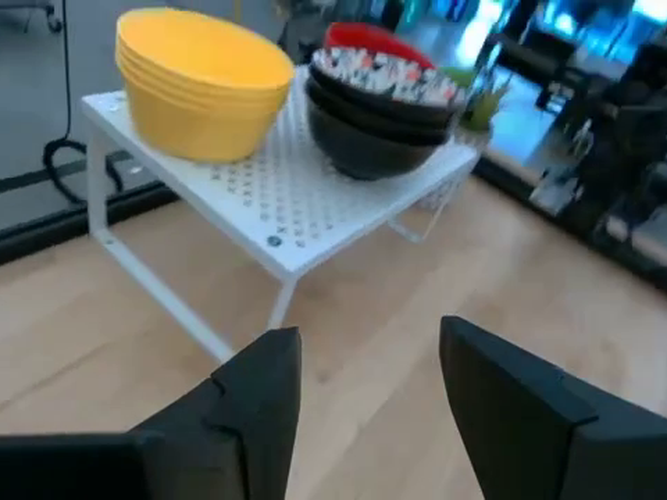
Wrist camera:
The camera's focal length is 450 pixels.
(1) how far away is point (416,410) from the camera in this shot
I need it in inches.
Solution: 15.5 in
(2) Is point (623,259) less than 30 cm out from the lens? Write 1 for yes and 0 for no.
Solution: 0
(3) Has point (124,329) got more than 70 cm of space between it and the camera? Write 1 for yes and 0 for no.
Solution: 0
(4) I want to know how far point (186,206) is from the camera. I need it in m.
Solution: 0.489 m
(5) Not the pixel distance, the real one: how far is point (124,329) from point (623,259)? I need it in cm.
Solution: 71.8 cm
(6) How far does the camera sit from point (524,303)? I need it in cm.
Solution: 55.7 cm
